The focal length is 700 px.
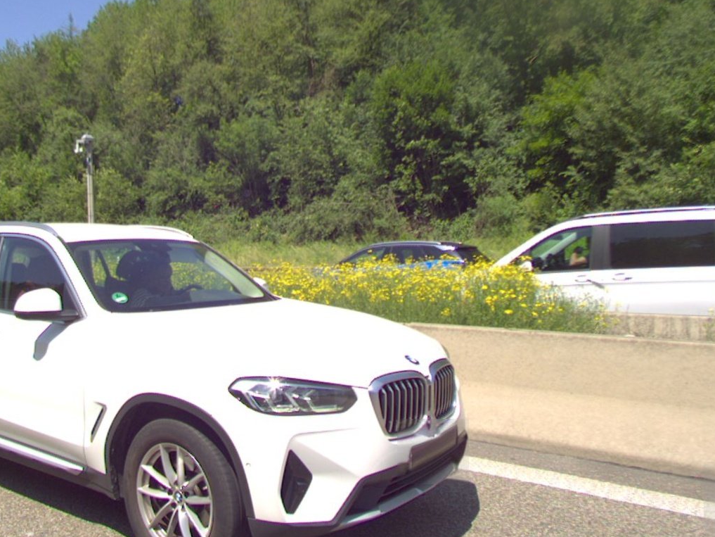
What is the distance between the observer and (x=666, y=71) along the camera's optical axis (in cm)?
3206

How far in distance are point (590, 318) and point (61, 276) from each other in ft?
14.9

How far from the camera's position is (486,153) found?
1400 inches

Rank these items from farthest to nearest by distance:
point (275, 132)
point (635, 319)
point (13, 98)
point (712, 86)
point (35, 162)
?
1. point (13, 98)
2. point (35, 162)
3. point (275, 132)
4. point (712, 86)
5. point (635, 319)

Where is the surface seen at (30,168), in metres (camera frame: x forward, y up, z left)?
(57.27, 8.50, 28.50)

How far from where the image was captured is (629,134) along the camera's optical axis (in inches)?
1189

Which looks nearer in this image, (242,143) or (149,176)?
(242,143)

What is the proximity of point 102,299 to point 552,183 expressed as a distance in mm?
32624

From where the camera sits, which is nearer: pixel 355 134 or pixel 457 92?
pixel 457 92

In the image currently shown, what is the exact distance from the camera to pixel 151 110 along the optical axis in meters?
56.8

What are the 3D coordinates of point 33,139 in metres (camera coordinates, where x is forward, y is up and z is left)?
(72.79, 13.92, 35.96)

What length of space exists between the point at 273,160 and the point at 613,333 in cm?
4063

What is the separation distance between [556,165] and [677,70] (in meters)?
5.83

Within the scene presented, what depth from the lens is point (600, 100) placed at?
30.7m

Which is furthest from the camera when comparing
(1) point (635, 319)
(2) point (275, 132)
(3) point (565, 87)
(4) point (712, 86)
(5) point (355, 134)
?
(2) point (275, 132)

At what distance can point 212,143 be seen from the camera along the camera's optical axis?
5009 cm

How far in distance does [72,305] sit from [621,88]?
95.2 feet

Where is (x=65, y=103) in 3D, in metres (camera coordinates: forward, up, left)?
(60.51, 14.77, 26.67)

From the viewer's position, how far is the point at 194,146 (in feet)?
161

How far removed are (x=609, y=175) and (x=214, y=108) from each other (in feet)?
83.2

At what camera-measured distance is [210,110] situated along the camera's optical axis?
45427 millimetres

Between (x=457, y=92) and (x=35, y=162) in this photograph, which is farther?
(x=35, y=162)

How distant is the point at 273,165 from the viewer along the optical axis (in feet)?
146
